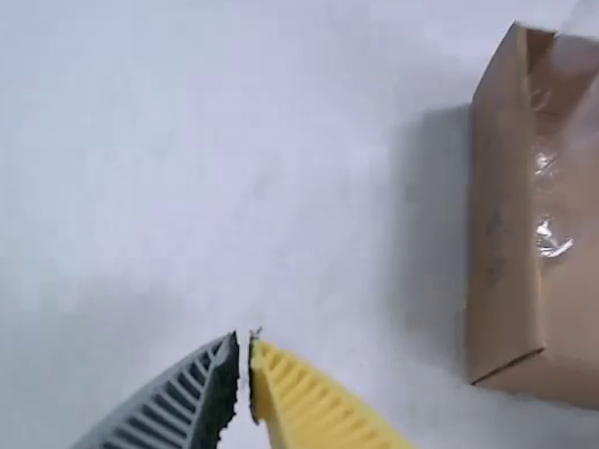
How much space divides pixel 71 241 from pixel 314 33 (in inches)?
7.39

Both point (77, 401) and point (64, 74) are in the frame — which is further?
point (64, 74)

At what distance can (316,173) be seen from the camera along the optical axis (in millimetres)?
266

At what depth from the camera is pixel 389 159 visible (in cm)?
27.4

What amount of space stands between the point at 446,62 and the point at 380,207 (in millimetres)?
109

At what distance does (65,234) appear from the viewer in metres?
0.239

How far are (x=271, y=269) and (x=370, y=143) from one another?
9.1 centimetres

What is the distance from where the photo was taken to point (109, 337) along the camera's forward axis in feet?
0.711

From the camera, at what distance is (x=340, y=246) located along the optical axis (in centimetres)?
24.7

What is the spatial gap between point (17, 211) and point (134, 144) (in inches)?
2.58

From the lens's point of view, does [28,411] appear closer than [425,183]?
Yes

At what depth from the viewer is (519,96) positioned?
0.753 feet

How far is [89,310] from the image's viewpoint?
8.73 inches

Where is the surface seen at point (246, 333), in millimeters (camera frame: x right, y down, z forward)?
(-23, 47, 223)

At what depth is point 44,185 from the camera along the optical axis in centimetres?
25.2

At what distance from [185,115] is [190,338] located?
0.125 meters

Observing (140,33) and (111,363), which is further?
(140,33)

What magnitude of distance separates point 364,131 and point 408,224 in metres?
0.059

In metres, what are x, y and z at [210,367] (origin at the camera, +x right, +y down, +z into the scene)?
(-0.019, 0.030, 0.108)

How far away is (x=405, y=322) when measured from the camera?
0.228 meters

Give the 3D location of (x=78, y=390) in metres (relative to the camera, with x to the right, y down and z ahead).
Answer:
(-0.089, 0.067, 0.204)
